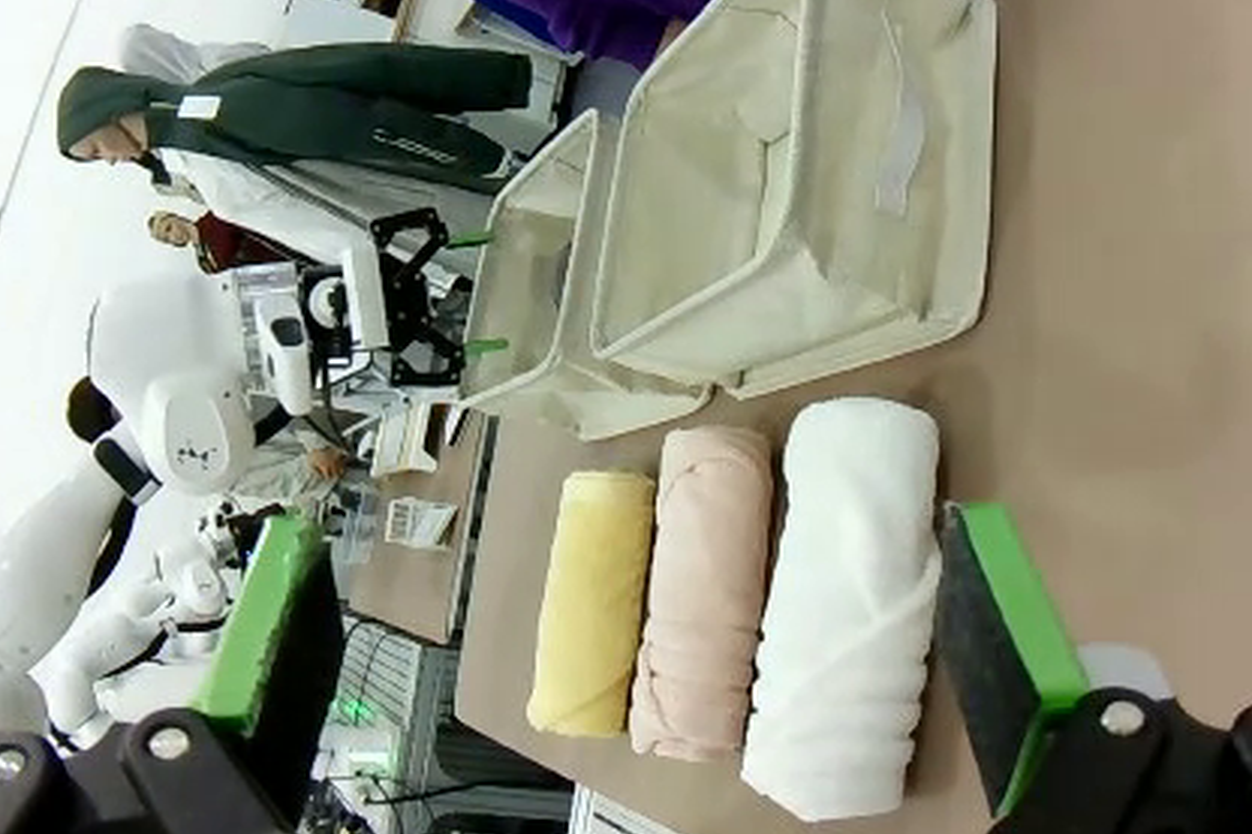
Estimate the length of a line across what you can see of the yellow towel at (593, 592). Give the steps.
True size ≈ 20.7 cm
Edges: (575, 733), (610, 473)
Size in the image = √((610 - 575)² + (733 - 473)²) = 262 px
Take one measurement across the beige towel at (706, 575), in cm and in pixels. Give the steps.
True size ≈ 21.1 cm
Edges: (684, 756), (725, 427)
Size in the image = √((725 - 684)² + (756 - 427)²) = 332 px
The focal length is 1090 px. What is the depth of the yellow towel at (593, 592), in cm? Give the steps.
Depth = focal length × true size / size in the image = 1090 × 20.7 / 262 = 86.1 cm
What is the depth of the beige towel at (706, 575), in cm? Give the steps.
Depth = focal length × true size / size in the image = 1090 × 21.1 / 332 = 69.3 cm
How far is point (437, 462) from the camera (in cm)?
222.0
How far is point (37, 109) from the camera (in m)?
5.069
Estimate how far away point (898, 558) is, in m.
0.505
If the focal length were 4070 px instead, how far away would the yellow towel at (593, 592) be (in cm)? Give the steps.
Depth = focal length × true size / size in the image = 4070 × 20.7 / 262 = 321.6 cm
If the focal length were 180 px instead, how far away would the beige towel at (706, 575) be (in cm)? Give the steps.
Depth = focal length × true size / size in the image = 180 × 21.1 / 332 = 11.4 cm
